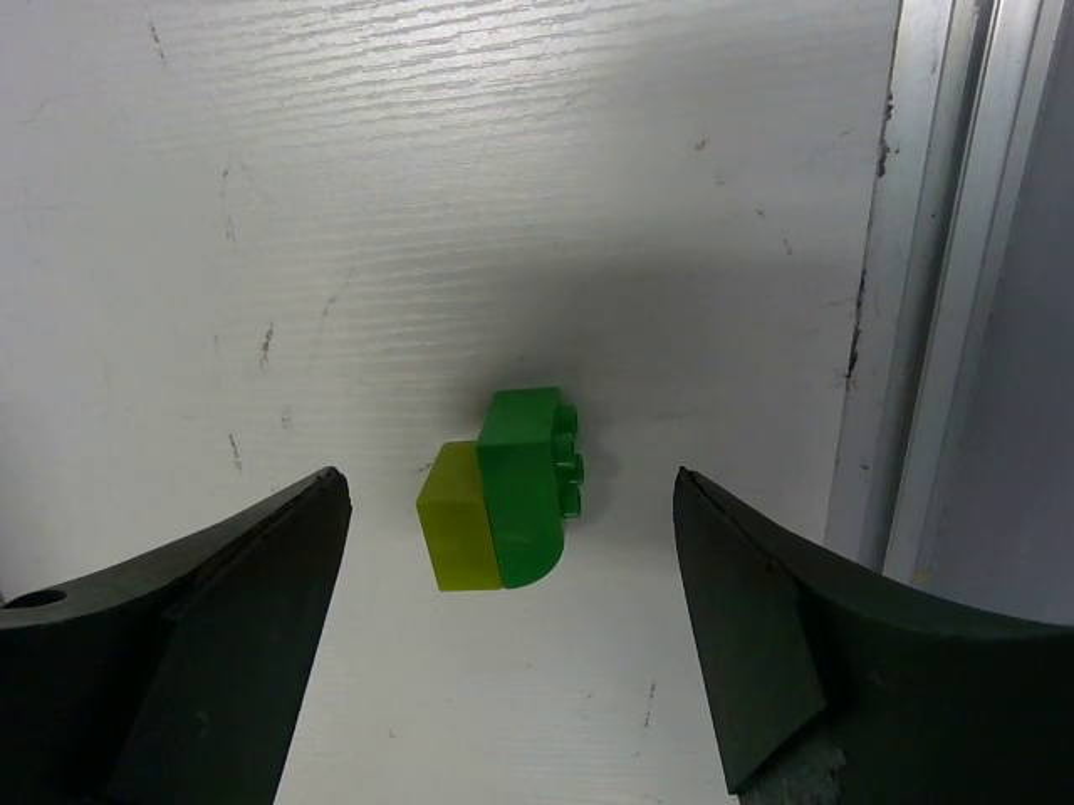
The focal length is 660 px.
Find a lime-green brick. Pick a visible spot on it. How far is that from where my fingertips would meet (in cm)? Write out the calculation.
Where the fingertips would meet: at (509, 485), depth ≈ 14.9 cm
Lime-green brick: at (453, 515), depth ≈ 17.7 cm
Forward = object depth - fingertip depth = 17.7 - 14.9 = 2.8 cm
Right of the fingertips ≈ -1.6 cm
Down from the fingertips ≈ 1.1 cm
Total distance = √(forward² + right² + down²) = √(2.8² + (-1.6)² + 1.1²) = 3.4 cm
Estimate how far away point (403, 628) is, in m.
0.244
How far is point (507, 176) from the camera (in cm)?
16.4
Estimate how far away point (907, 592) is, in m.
0.082
